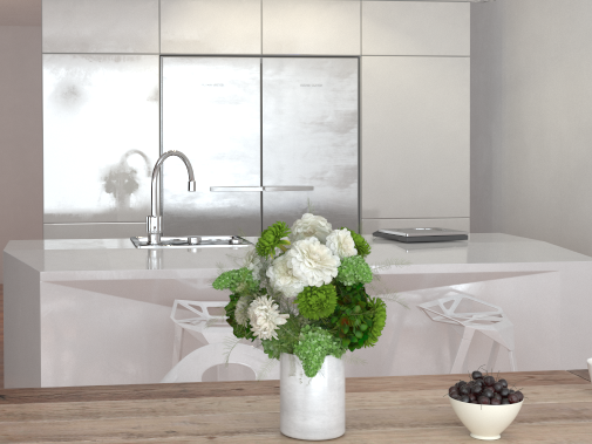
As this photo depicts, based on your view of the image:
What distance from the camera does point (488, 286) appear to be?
404 cm

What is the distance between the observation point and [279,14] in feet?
18.7

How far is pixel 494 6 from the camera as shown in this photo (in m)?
6.25

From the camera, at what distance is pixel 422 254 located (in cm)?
418

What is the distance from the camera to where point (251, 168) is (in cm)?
574

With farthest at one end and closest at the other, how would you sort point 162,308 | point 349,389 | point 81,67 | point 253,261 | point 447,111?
point 447,111 → point 81,67 → point 162,308 → point 349,389 → point 253,261

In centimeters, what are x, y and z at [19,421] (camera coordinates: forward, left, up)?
(217, 58, -42)

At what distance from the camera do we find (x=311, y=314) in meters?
2.03

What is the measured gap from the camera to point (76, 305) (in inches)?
146

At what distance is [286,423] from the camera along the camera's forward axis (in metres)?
2.09

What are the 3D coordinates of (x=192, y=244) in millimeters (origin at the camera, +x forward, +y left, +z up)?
(4306, 429, -93)

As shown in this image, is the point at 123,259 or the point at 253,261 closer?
the point at 253,261

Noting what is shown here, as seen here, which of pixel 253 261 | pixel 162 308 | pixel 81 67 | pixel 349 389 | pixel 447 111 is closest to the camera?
pixel 253 261

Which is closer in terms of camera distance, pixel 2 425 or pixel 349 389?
pixel 2 425

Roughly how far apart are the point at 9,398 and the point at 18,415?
155mm

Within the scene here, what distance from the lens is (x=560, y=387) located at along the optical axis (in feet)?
8.44

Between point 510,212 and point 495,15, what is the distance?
1.18m

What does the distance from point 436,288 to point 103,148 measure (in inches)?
90.0

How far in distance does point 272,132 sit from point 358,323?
12.4 feet

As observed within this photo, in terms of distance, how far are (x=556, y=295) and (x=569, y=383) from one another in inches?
59.3

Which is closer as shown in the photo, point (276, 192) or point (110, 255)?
point (110, 255)

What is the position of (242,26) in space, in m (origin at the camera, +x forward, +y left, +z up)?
(5.67, 0.30, 1.08)

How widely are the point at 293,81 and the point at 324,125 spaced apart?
302 mm
